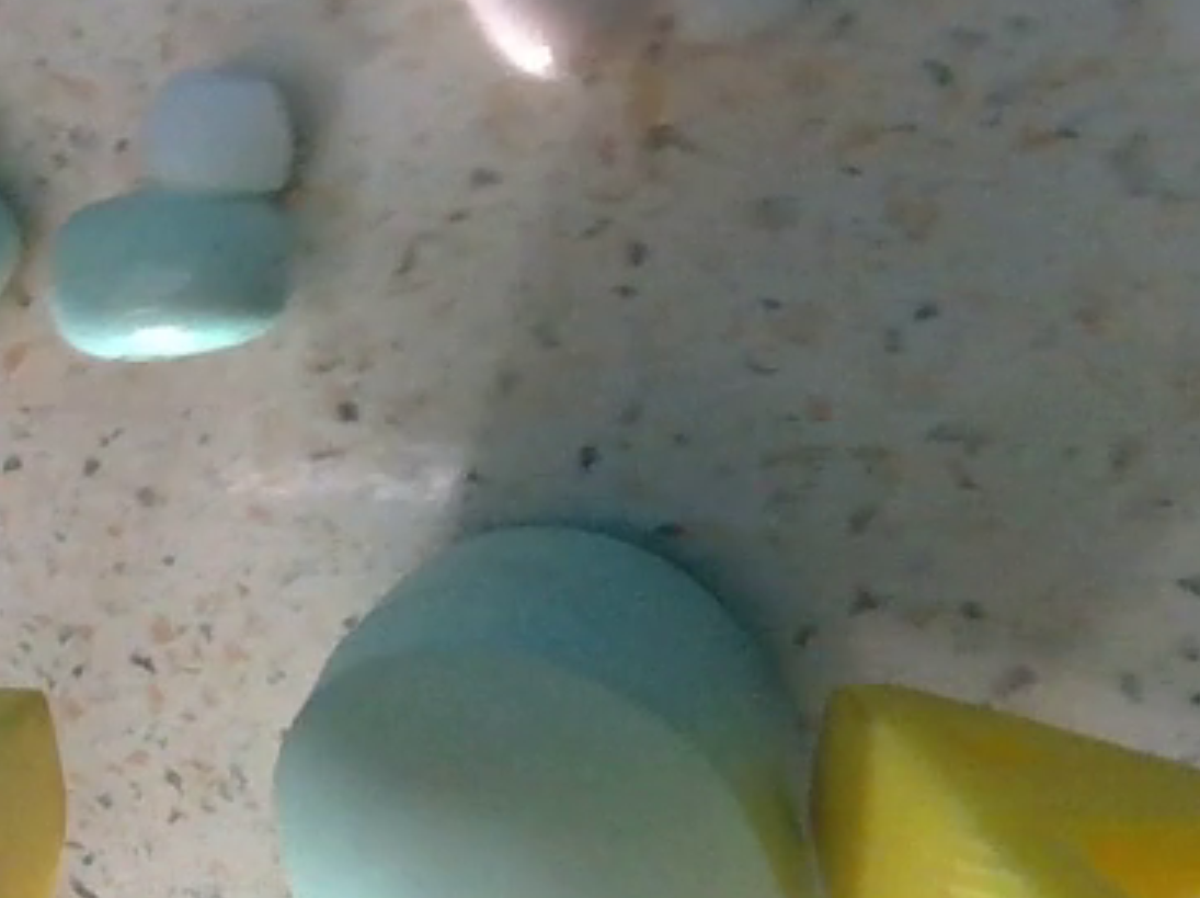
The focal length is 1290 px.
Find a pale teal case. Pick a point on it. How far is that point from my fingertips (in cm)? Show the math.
Where the fingertips would meet: at (435, 754), depth ≈ 9.3 cm
Pale teal case: at (560, 860), depth ≈ 8.3 cm
Ahead = object depth - fingertip depth = 8.3 - 9.3 = -1.0 cm
Right of the fingertips ≈ 0.8 cm
Down from the fingertips ≈ 0.3 cm
Total distance = √(ahead² + right² + down²) = √((-1.0)² + 0.8² + 0.3²) = 1.3 cm
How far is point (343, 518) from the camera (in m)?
0.120
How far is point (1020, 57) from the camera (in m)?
0.088
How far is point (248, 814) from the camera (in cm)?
13.6
